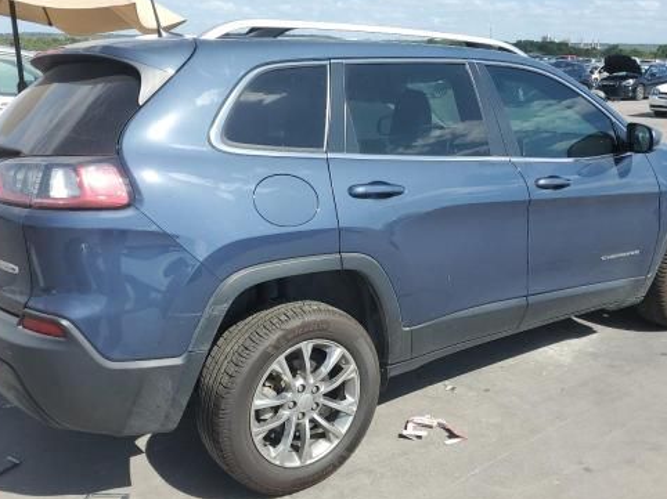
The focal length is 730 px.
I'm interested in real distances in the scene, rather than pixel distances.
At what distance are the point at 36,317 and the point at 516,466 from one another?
2.01 meters

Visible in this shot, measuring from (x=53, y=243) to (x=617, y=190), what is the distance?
2.93 m

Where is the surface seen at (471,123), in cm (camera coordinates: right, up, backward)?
(65, 60, -346)

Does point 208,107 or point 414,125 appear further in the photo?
point 414,125

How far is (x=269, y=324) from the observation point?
9.05 ft

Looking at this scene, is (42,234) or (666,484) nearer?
(42,234)

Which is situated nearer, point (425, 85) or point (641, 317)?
point (425, 85)

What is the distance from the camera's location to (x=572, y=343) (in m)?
4.48

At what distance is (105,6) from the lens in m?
5.95

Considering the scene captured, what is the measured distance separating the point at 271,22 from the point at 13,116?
1.15 meters

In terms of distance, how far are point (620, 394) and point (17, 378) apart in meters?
2.87

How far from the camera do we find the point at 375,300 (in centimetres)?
309

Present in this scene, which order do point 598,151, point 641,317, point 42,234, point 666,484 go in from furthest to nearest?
1. point 641,317
2. point 598,151
3. point 666,484
4. point 42,234

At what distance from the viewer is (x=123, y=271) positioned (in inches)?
96.5

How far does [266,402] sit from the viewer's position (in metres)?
2.79

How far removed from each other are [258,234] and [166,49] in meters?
0.78

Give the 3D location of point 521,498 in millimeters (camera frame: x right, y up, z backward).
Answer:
(743, -986, -2869)

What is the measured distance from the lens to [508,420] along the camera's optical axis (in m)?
3.50

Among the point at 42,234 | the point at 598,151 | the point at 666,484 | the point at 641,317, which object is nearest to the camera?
the point at 42,234

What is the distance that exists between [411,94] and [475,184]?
501 millimetres

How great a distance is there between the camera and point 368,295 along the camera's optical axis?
123 inches

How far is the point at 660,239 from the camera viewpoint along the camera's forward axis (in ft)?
14.1

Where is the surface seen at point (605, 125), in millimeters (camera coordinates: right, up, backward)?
(1528, 700, -4065)
